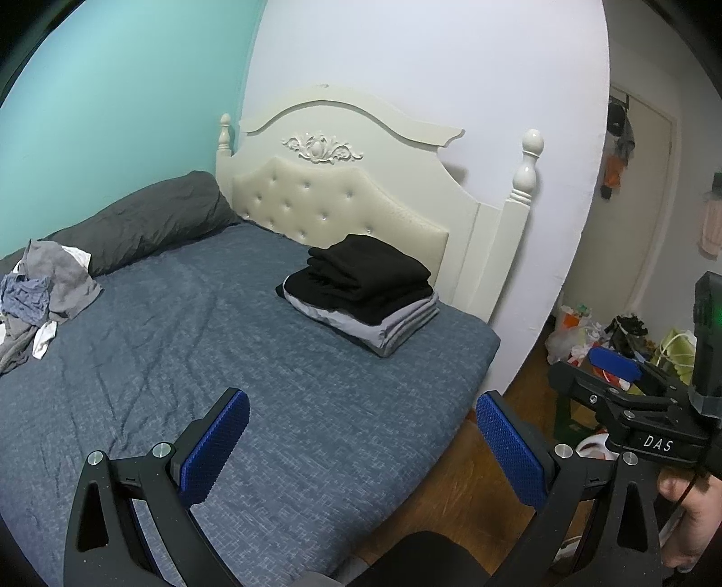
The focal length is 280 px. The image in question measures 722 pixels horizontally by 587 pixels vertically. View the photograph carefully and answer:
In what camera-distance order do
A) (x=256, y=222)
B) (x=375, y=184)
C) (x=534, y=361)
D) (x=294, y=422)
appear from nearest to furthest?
(x=294, y=422)
(x=375, y=184)
(x=256, y=222)
(x=534, y=361)

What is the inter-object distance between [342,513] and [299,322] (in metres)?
0.476

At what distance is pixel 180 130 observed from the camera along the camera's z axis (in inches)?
36.63

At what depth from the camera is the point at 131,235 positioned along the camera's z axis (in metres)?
0.770

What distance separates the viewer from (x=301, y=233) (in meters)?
1.051

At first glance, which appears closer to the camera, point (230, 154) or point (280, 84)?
point (280, 84)

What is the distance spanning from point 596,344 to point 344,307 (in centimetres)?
124.7

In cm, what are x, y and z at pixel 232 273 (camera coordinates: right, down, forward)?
(-43.7, -12.3, 86.5)

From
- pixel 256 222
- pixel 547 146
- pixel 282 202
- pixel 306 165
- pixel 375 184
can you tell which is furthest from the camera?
pixel 256 222

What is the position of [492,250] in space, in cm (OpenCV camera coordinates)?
(35.5, -16.2, 69.0)

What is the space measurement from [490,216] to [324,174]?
1.877 ft

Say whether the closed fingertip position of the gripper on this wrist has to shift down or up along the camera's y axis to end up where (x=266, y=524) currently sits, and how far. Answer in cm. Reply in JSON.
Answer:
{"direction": "down", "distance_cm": 26.6}

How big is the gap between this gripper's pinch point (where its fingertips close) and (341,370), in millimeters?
456

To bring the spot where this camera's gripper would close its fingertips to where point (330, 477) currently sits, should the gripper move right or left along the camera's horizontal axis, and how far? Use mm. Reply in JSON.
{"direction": "left", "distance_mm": 48}

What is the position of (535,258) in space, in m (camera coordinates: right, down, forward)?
(0.518, -0.154, 0.706)

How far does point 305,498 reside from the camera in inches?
13.19

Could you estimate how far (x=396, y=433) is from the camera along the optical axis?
0.454m

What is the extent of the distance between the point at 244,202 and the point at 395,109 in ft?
2.787

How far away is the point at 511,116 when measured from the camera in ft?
1.869

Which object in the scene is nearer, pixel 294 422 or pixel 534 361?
pixel 294 422

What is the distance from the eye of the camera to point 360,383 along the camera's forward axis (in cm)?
54.7

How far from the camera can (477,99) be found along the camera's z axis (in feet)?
1.957

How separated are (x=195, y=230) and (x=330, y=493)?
1088 mm

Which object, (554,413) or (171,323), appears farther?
(554,413)

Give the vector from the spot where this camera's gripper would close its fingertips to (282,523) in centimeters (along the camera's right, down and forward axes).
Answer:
(-11.1, 26.6, 16.7)

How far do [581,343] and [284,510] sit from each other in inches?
63.85

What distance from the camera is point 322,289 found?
0.648 meters
